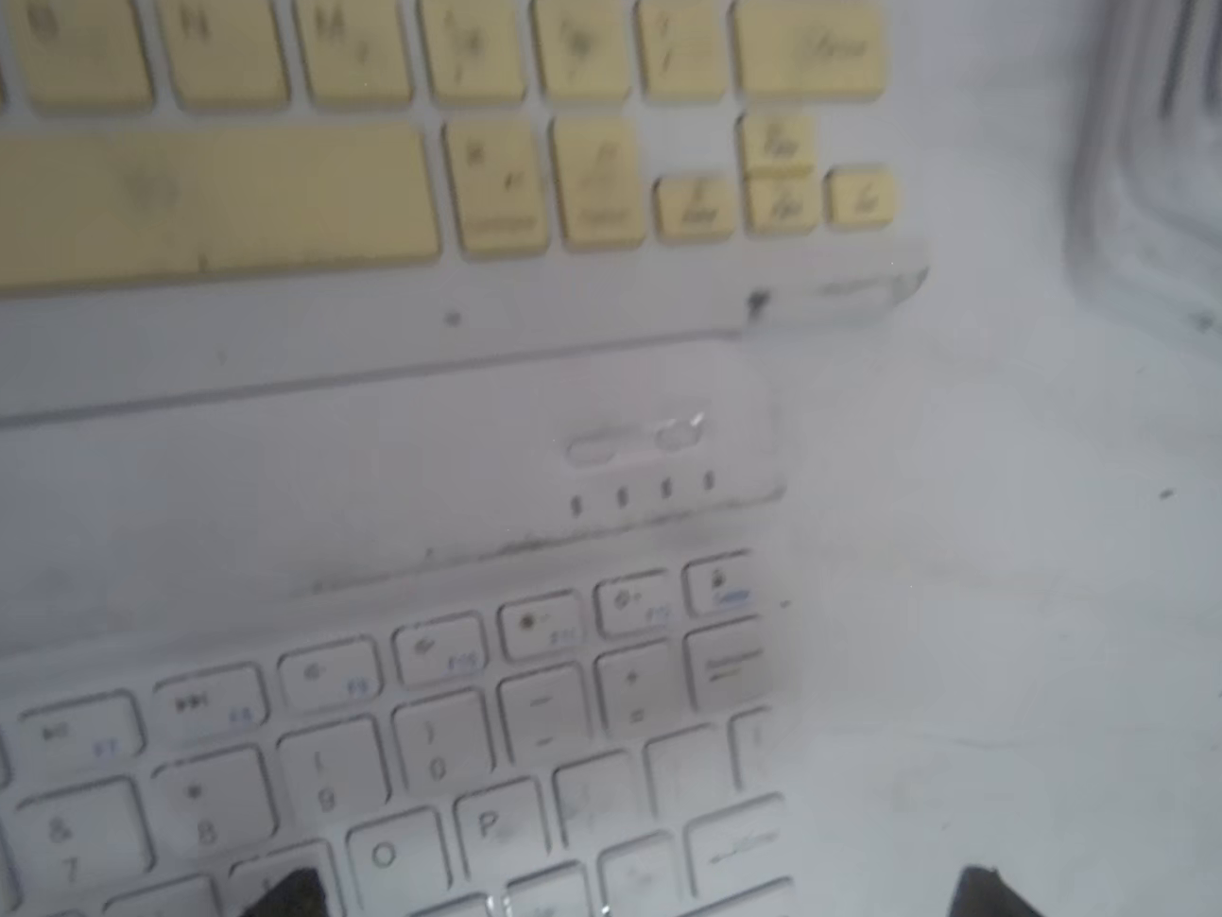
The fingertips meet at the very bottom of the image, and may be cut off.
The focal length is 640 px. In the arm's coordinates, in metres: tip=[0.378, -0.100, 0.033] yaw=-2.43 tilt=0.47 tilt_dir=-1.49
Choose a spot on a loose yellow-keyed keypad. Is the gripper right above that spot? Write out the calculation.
Loose yellow-keyed keypad: pixel (138, 144)
Spot straight below the gripper: (604, 820)
Offset right in the image ~ -0.067 m
Offset up in the image ~ 0.104 m
Image right, in the arm's axes = (cos(yaw), sin(yaw)) = (cos(-2.43), sin(-2.43)) = (-0.757, -0.653)
Image up, in the arm's axes = (-sin(yaw), cos(yaw)) = (0.653, -0.757)
Move = offset right * image right + offset up * image up = -0.067 * (-0.757, -0.653) + 0.104 * (0.653, -0.757) = (0.119, -0.035) m
New position = tip + move = (0.378, -0.100) + (0.119, -0.035) = (0.497, -0.135) m
Length of the move = sqrt(0.119**2 + (-0.035)**2) = 0.124 m
Lined up (within 0.02 m)? 0.124 >= 0.02, so no
